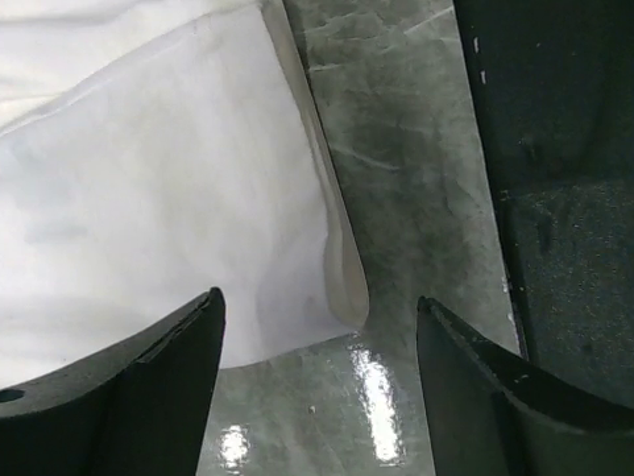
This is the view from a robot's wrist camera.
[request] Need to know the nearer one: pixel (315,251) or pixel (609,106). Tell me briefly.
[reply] In the depth comparison of pixel (315,251) and pixel (609,106), the closer one is pixel (609,106).
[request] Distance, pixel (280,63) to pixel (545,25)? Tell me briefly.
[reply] Between pixel (280,63) and pixel (545,25), the distance is 9.2 cm.
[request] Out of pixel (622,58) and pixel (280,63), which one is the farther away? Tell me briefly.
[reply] Of pixel (622,58) and pixel (280,63), the more remote from the camera is pixel (280,63).
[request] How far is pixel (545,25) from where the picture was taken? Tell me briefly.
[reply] In camera coordinates, pixel (545,25) has a depth of 16.6 cm.
